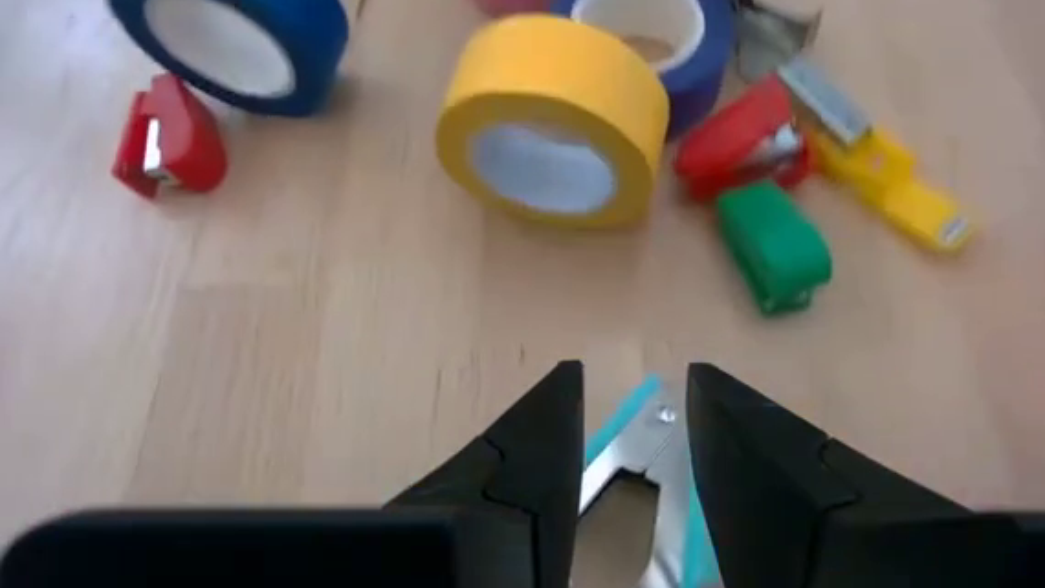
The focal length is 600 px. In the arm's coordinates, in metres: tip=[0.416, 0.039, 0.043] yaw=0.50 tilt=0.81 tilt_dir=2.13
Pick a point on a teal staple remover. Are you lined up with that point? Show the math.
Teal staple remover: at (642, 458)
Spot straight below the gripper: (634, 445)
Gap right in the picture ≈ 0.003 m
Gap up in the picture ≈ -0.004 m
Picture right, in the arm's axes = (cos(yaw), sin(yaw)) = (cos(0.50), sin(0.50)) = (0.878, 0.479)
Picture up, in the arm's axes = (-sin(yaw), cos(yaw)) = (-0.479, 0.878)
Move = gap right * picture right + gap up * picture up = 0.003 * (0.878, 0.479) + (-0.004) * (-0.479, 0.878) = (0.005, -0.002) m
Target = tip + move = (0.416, 0.039) + (0.005, -0.002) = (0.421, 0.037) m
Distance to move = sqrt(0.005^2 + (-0.002)^2) = 0.005 m
Lined up (within 0.02 m)? 0.005 < 0.02, so yes
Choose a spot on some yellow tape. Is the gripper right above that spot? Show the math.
Yellow tape: at (552, 121)
Spot straight below the gripper: (634, 445)
Gap right in the picture ≈ -0.017 m
Gap up in the picture ≈ 0.066 m
Picture right, in the arm's axes = (cos(yaw), sin(yaw)) = (cos(0.50), sin(0.50)) = (0.878, 0.479)
Picture up, in the arm's axes = (-sin(yaw), cos(yaw)) = (-0.479, 0.878)
Move = gap right * picture right + gap up * picture up = -0.017 * (0.878, 0.479) + 0.066 * (-0.479, 0.878) = (-0.047, 0.050) m
Target = tip + move = (0.416, 0.039) + (-0.047, 0.050) = (0.369, 0.089) m
Distance to move = sqrt((-0.047)^2 + 0.050^2) = 0.069 m
Lined up (within 0.02 m)? 0.069 >= 0.02, so no
